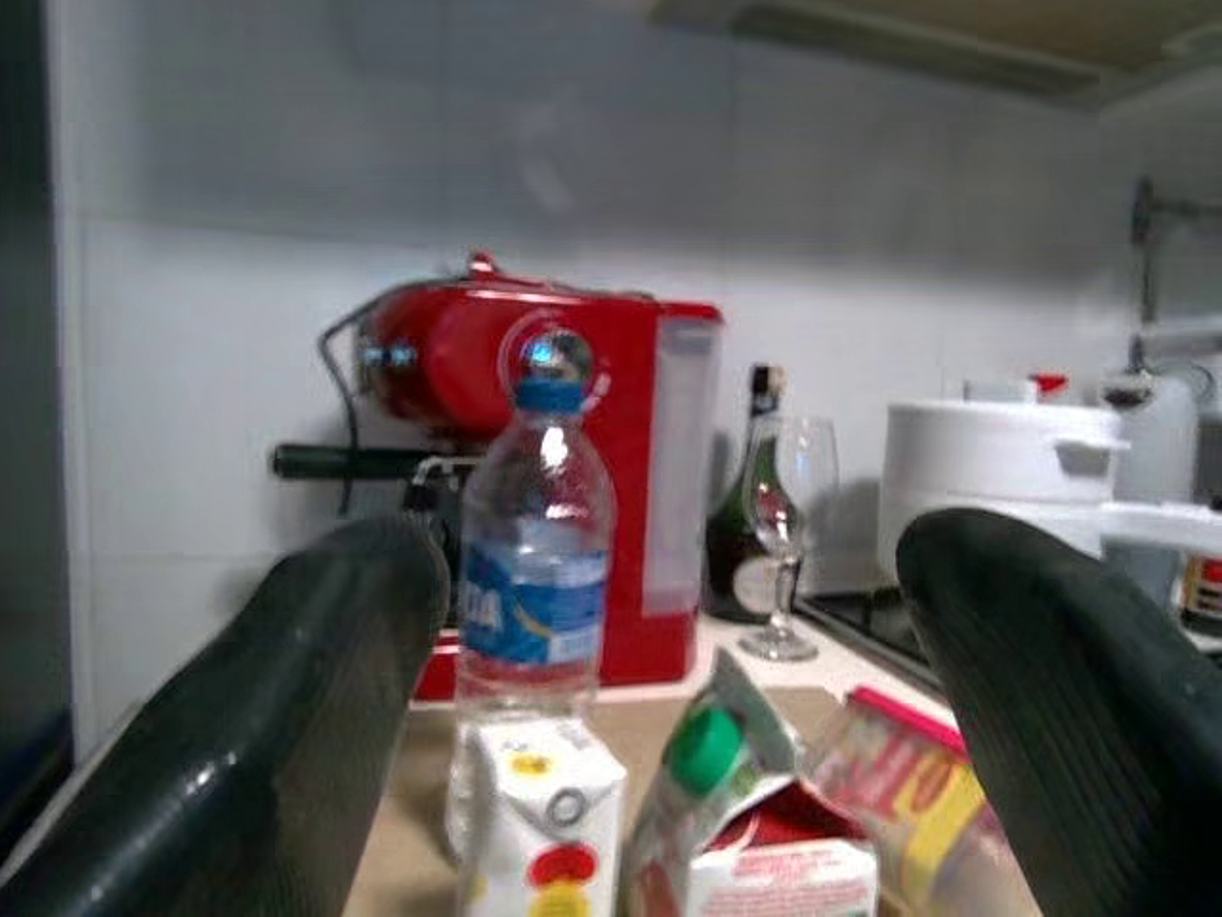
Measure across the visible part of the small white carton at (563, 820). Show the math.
Real size ≈ 4.3 cm
Edges: (472, 814), (619, 824)
Size in the image = √((619 - 472)² + (824 - 814)²) = 147 px
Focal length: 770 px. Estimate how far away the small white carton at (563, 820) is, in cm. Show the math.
Depth = focal length × real size / size in the image = 770 × 4.3 / 147 = 22.5 cm
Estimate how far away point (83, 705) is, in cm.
56.7
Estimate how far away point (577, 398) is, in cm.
32.0
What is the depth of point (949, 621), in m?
0.09
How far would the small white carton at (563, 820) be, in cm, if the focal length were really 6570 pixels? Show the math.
Depth = focal length × real size / size in the image = 6570 × 4.3 / 147 = 192.2 cm
